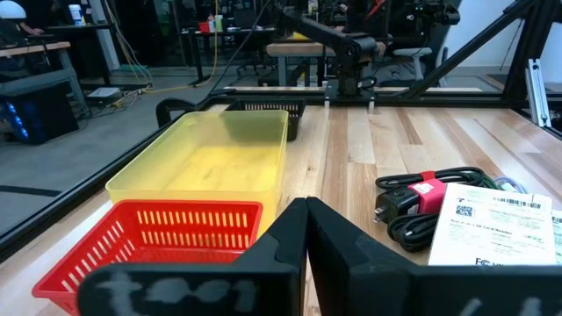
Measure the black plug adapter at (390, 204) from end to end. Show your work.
Physical size ~ 5.1 cm
Edges: (375, 213), (416, 192)
Apparent size = sqrt((416 - 375)**2 + (213 - 192)**2) = 46 px
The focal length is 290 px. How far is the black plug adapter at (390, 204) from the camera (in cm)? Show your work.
Depth = focal length * physical size / apparent size = 290 * 5.1 / 46 = 32.2 cm
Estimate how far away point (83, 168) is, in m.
2.231
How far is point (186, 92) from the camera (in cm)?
399.0
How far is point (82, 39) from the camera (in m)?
3.570
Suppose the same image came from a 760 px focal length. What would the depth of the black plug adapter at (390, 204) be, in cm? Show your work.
Depth = focal length * physical size / apparent size = 760 * 5.1 / 46 = 84.3 cm
